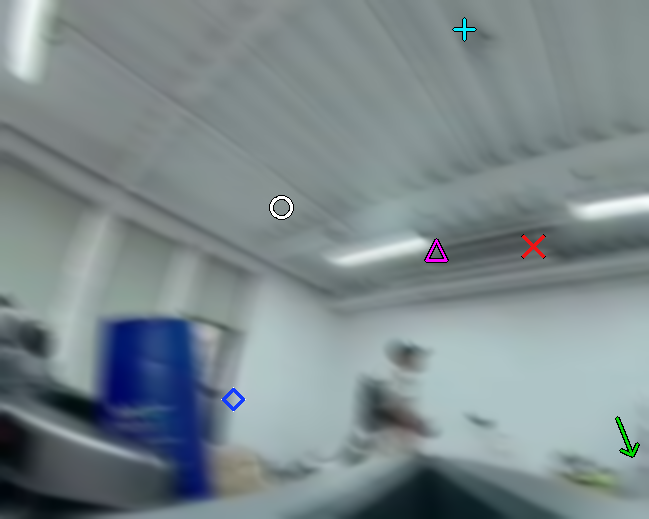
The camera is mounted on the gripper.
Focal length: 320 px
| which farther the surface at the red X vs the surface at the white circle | surface at the white circle |
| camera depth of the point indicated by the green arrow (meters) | 1.57 |
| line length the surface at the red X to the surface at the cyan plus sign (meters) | 1.80 |
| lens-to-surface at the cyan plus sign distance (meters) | 1.34 |
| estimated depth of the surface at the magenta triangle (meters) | 3.00 |
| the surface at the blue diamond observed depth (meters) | 3.58 |
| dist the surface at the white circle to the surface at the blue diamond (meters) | 2.13 |
